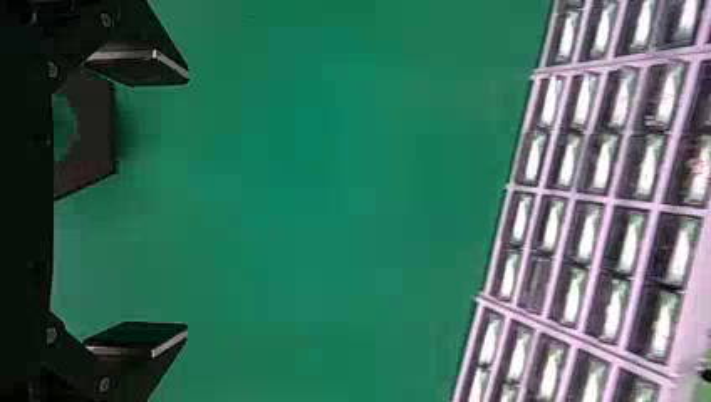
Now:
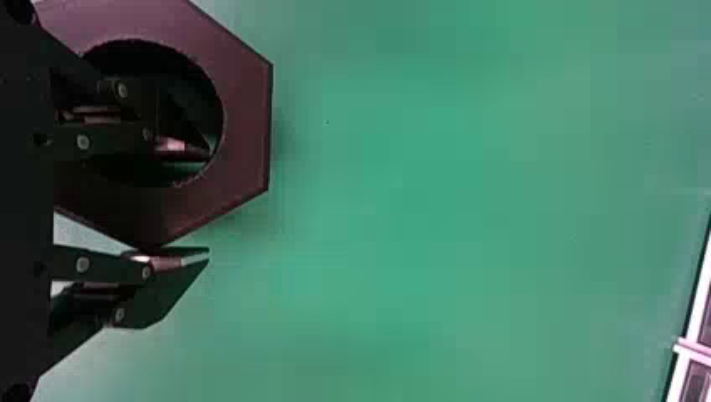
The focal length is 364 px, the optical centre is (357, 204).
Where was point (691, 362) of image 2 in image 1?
[486, 310]
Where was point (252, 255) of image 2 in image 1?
[129, 237]
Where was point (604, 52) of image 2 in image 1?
[423, 81]
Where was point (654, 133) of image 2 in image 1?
[462, 142]
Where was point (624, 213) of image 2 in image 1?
[440, 202]
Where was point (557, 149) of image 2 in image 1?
[387, 153]
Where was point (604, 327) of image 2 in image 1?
[425, 286]
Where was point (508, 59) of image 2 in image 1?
[348, 83]
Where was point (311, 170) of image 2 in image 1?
[180, 167]
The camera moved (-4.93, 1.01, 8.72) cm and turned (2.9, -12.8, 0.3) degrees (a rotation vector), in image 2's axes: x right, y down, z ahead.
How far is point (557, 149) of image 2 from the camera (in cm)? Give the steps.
Same point in image 1: (387, 153)
Lens distortion: small
Without the rotation = (387, 153) rotated by (-2.9, 12.8, -0.3) degrees = (471, 170)
Shift in x = 471 - 557 = -86 px
Pixels from centre = 471 - 357 = 114 px
Depth = (focal length * move right - pixels from centre * move ahead) / shift = (364 * (-4.93) - 114 * 8.72) / (-86) = (-1794.52 - 994.08) / (-86) = -2788.6 / (-86) = 32.4 cm
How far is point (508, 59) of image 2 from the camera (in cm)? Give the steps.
Same point in image 1: (348, 83)
Lens distortion: small
Without the rotation = (348, 83) rotated by (-2.9, 12.8, -0.3) degrees = (429, 101)
Shift in x = 429 - 508 = -79 px
Pixels from centre = 429 - 357 = 72 px
Depth = (focal length * move right - pixels from centre * move ahead) / shift = (364 * (-4.93) - 72 * 8.72) / (-79) = (-1794.52 - 627.84) / (-79) = -2422.36 / (-79) = 30.7 cm
